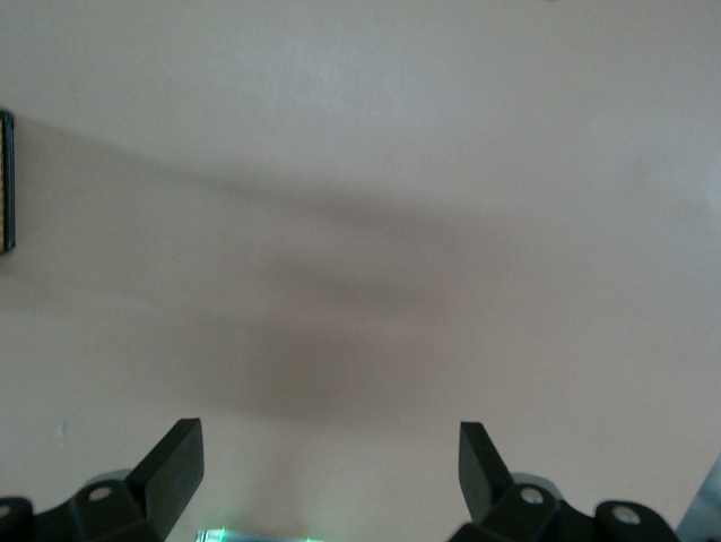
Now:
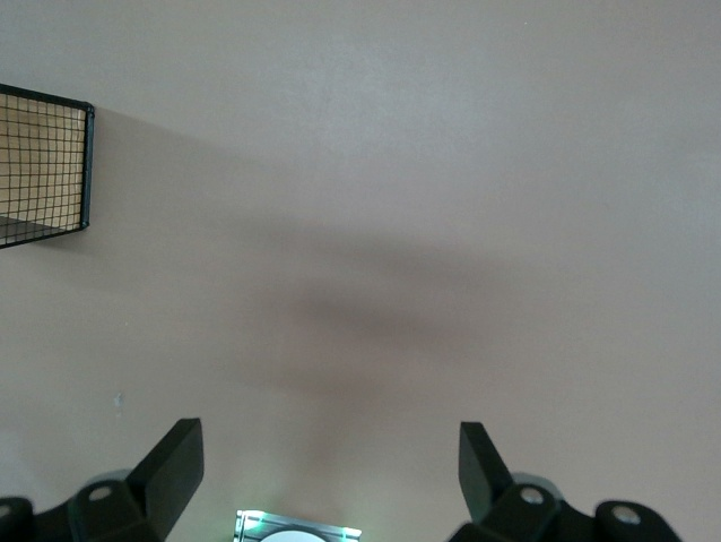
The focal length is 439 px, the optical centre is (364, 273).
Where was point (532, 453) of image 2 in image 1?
hidden
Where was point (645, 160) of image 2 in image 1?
[604, 177]
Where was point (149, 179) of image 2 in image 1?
[84, 195]
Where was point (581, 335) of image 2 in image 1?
[539, 347]
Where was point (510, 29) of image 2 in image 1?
[474, 41]
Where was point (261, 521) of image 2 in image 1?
[222, 539]
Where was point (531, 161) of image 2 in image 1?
[494, 177]
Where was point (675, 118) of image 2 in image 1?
[633, 136]
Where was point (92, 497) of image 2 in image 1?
on the gripper
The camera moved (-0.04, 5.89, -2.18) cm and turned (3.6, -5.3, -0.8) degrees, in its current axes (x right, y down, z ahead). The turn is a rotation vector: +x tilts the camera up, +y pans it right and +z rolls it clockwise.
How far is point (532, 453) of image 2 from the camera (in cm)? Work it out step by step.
In image 1: hidden, so can't triangulate
Estimated depth ≈ 64.4 cm
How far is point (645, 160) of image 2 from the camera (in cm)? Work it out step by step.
In image 1: (604, 177)
Lens distortion: small
Without the rotation = (604, 177) rotated by (-3.6, 5.3, 0.8) degrees = (658, 205)
Disparity in y = 205 - 160 = 45 px
Pixels from centre = 205 - 273 = -68 px
Depth = (focal length * move down - pixels from centre * move ahead) / disparity = (439 * 5.89 - (-68) * (-2.18)) / 45 = (2585.71 - 148.24) / 45 = 2437.47 / 45 = 54.2 cm
